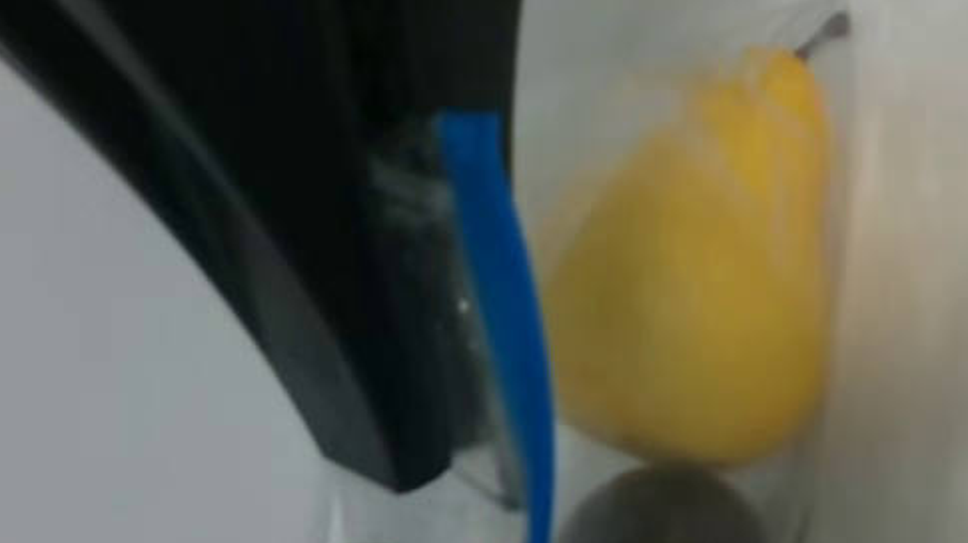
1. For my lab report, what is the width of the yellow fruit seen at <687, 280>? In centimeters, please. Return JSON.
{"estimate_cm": 4.9}
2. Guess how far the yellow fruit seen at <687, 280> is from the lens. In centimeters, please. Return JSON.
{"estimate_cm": 20.9}
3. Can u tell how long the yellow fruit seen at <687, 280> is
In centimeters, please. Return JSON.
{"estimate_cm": 6.9}
